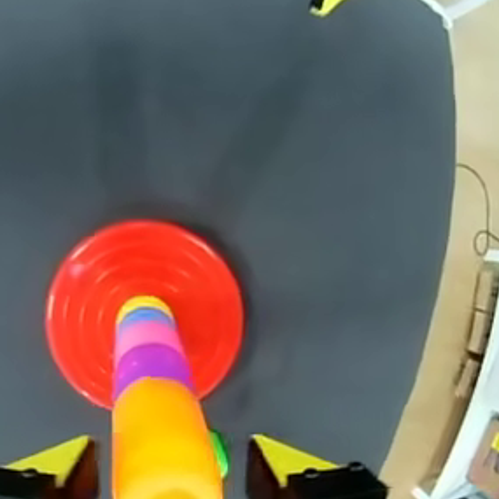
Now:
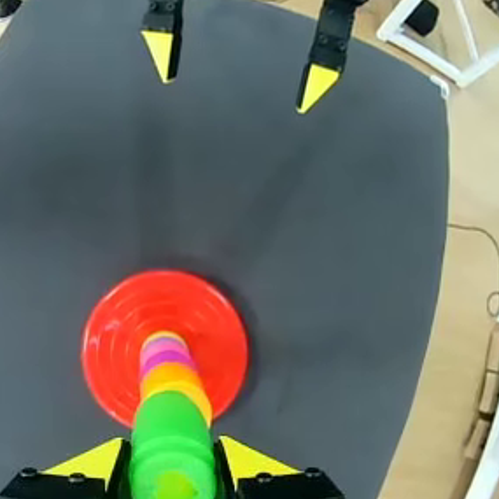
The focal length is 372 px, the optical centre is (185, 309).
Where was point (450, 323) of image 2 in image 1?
hidden
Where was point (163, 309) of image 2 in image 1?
[141, 267]
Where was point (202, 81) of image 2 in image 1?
[173, 0]
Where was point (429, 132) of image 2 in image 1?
[434, 63]
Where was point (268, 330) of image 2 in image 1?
[264, 284]
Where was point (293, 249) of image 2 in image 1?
[289, 189]
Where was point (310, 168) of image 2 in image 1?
[306, 97]
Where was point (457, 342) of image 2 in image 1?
[445, 280]
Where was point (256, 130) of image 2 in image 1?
[240, 53]
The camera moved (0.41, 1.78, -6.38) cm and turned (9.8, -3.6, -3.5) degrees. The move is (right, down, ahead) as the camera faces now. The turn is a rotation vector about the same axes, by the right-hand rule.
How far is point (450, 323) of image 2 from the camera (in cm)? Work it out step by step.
In image 1: hidden, so can't triangulate
Estimated depth ≈ 118.5 cm
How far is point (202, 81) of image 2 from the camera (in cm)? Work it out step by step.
In image 1: (173, 0)
Lens distortion: too large to triangulate
Estimated depth ≈ 39.8 cm
